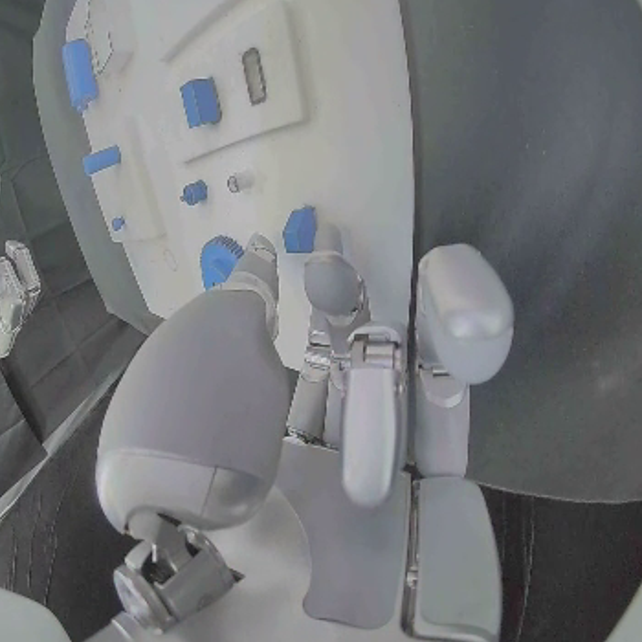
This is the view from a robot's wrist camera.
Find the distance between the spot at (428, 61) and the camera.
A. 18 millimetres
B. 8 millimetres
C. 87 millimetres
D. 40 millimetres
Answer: C
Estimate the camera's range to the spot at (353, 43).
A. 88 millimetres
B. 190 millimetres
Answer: A
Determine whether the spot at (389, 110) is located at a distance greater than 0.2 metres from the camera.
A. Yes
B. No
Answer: B
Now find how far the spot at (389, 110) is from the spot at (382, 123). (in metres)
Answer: 0.006 metres.
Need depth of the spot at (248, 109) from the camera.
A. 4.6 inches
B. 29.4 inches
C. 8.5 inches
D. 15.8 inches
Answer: A
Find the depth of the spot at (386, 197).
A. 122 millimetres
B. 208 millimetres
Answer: A
